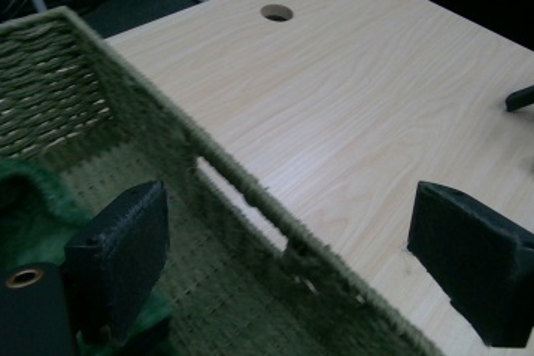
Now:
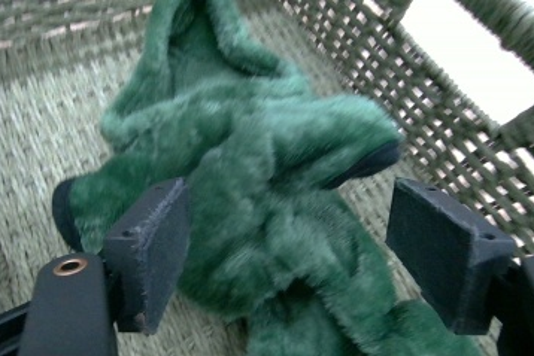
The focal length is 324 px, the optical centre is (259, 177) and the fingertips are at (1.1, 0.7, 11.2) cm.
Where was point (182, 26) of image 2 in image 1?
[12, 198]
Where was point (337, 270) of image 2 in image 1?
out of view
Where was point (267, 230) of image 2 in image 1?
out of view
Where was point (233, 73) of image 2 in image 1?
[71, 229]
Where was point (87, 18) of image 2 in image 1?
out of view
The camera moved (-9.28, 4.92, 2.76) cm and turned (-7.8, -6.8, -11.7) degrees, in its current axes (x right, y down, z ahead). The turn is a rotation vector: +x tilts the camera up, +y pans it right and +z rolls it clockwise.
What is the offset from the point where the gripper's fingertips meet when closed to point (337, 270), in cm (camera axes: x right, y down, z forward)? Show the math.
In image 1: out of view, so can't triangulate
Estimated depth ≈ 14.9 cm
Right of the camera = (x − centre x) × depth ÷ focal length = (337 − 259) × 14.9 ÷ 324 = 3.6 cm
Down from the camera = (y − centre y) × depth ÷ focal length = (270 − 177) × 14.9 ÷ 324 = 4.3 cm
From the fingertips = (right, down, depth) − fingertips = (3.6, 4.3, 14.9) − (1.1, 0.7, 11.2) = (2.5, 3.6, 3.7) cm
Between the fingers? no
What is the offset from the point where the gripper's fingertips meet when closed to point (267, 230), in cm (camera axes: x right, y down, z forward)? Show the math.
In image 1: out of view, so can't triangulate
Estimated depth ≈ 14.8 cm
Right of the camera = (x − centre x) × depth ÷ focal length = (267 − 259) × 14.8 ÷ 324 = 0.4 cm
Down from the camera = (y − centre y) × depth ÷ focal length = (230 − 177) × 14.8 ÷ 324 = 2.4 cm
From the fingertips = (right, down, depth) − fingertips = (0.4, 2.4, 14.8) − (1.1, 0.7, 11.2) = (-0.7, 1.7, 3.6) cm
Between the fingers? no
